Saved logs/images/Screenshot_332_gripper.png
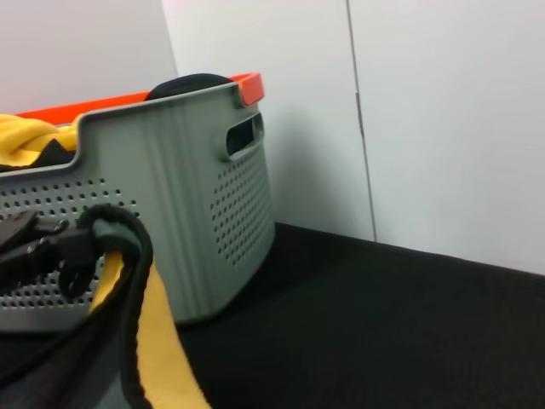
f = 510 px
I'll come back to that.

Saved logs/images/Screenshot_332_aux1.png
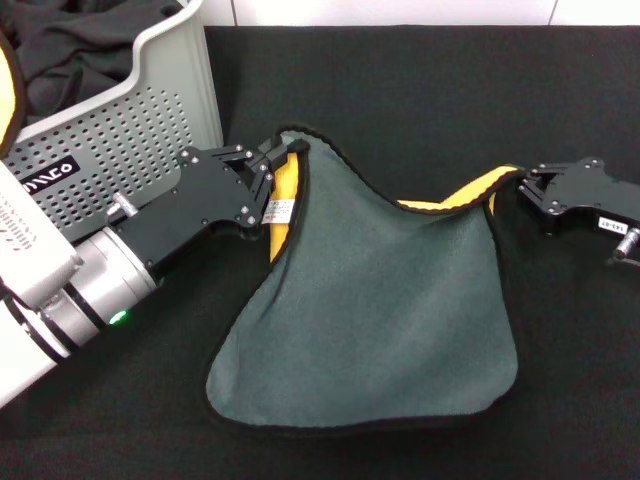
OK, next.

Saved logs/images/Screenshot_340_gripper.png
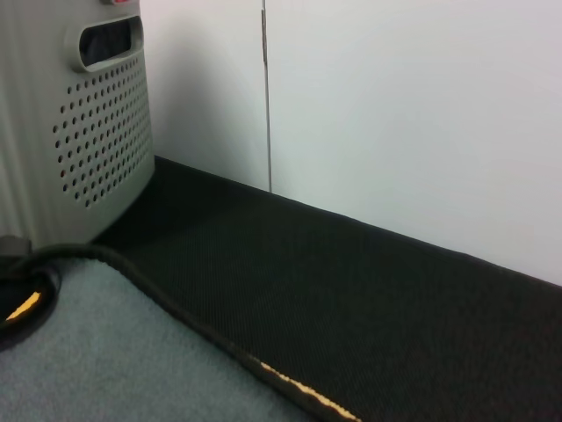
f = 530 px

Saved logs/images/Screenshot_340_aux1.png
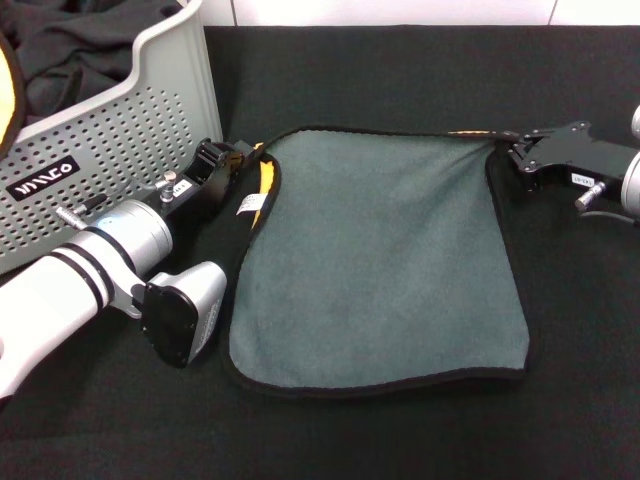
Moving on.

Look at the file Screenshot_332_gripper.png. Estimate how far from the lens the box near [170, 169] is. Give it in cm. The picture puts the box near [170, 169] at a depth of 40.2 centimetres.
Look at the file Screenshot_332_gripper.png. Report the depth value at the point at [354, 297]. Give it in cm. The camera depth at the point at [354, 297] is 44.9 centimetres.
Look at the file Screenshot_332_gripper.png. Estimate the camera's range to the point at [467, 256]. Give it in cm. Seen from the camera, the point at [467, 256] lies at a depth of 49.4 centimetres.
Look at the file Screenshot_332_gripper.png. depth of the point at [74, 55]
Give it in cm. In camera coordinates, the point at [74, 55] has a depth of 73.2 centimetres.
